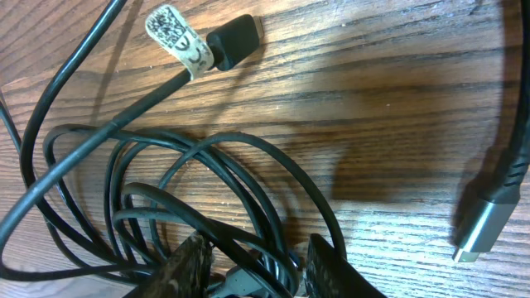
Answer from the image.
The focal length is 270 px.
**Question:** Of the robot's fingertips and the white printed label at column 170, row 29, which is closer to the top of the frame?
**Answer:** The white printed label at column 170, row 29 is closer to the top edge than the robot's fingertips.

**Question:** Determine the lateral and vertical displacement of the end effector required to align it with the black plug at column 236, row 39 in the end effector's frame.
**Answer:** The gripper should go 0.9 cm to the left and 6.7 cm up.

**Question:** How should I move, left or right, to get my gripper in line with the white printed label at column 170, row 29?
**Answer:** I'd say left.

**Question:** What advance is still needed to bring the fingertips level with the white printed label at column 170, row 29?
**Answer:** About 1.0 cm.

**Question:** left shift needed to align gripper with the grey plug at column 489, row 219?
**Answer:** No.

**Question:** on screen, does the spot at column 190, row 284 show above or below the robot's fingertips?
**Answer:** In the picture, the spot at column 190, row 284 is below the robot's fingertips.

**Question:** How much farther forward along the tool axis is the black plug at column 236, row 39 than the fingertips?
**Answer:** Approx. 2.5 cm.

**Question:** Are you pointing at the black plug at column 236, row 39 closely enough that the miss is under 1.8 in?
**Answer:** No.

